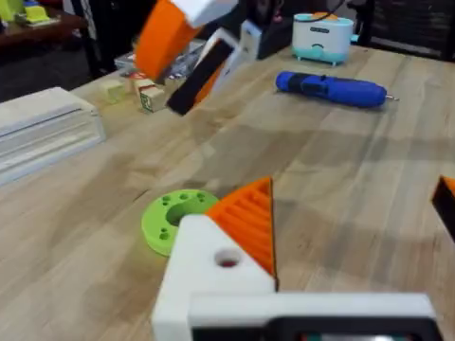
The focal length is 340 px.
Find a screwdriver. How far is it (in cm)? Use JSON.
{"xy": [333, 90], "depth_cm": 62.5}
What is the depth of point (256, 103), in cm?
63.0
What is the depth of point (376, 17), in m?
1.727
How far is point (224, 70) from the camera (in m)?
0.340
